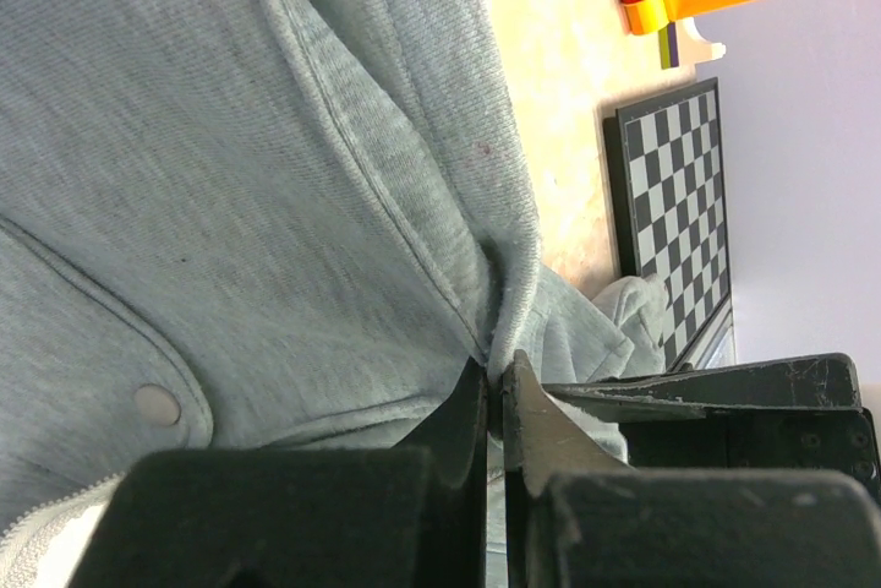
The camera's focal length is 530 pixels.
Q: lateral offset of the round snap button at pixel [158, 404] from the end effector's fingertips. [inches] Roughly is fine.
4 in left.
